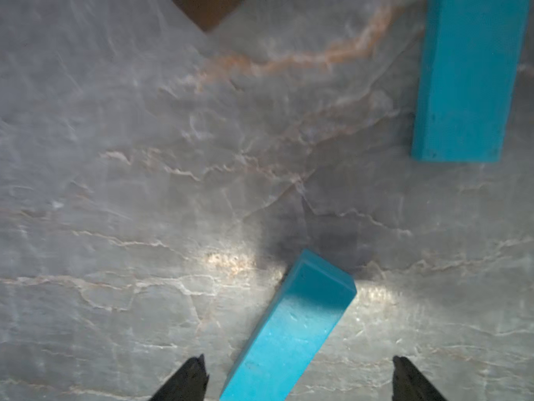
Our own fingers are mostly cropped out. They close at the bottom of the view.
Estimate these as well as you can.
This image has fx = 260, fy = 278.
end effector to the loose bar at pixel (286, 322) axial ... 2.6 cm
